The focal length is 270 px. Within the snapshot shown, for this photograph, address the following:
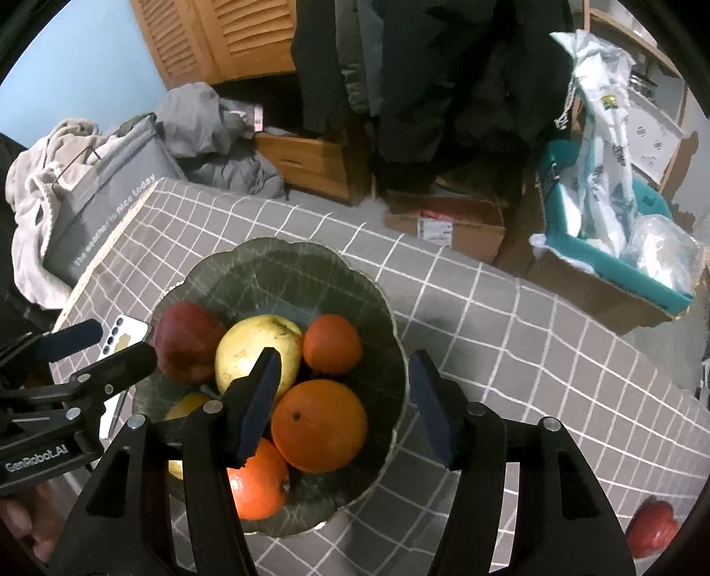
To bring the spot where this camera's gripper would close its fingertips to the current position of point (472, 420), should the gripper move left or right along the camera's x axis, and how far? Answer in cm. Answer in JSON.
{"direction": "right", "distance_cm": 3.7}

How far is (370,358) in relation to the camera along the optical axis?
211 millimetres

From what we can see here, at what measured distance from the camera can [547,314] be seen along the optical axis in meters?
0.184

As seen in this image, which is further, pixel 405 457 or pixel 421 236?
pixel 421 236

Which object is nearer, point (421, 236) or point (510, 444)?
point (510, 444)

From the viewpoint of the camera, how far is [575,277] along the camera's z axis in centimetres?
29.1

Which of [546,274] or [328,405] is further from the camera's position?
[546,274]

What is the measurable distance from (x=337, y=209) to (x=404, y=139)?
44.7cm

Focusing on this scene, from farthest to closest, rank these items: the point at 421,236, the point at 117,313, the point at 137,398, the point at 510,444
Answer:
1. the point at 421,236
2. the point at 117,313
3. the point at 137,398
4. the point at 510,444

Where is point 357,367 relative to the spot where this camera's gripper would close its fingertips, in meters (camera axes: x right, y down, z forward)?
(0.010, 0.027, 0.082)

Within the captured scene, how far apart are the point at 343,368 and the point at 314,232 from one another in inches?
5.73

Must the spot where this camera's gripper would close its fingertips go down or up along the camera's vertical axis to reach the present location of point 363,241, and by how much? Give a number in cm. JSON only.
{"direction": "up", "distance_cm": 7.9}

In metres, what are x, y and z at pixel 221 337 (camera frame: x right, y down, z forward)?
(-0.100, 0.042, 0.206)

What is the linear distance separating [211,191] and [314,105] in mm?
265

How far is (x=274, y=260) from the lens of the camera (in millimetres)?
268

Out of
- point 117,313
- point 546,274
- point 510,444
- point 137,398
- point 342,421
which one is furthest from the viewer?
point 546,274

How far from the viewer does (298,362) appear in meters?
0.185

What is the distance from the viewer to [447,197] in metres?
0.589

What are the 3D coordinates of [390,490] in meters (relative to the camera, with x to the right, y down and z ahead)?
(0.032, 0.141, 0.149)

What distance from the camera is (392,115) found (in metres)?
0.342

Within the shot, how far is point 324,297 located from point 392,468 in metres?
0.152

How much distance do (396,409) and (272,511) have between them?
4.49 inches

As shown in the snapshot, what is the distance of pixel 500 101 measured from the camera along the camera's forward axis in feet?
1.037

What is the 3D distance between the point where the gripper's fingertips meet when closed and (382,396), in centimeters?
8.4

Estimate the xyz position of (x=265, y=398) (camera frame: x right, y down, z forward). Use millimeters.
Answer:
(-28, 41, 91)

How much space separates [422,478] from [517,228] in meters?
0.467

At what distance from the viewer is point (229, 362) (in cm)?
17.2
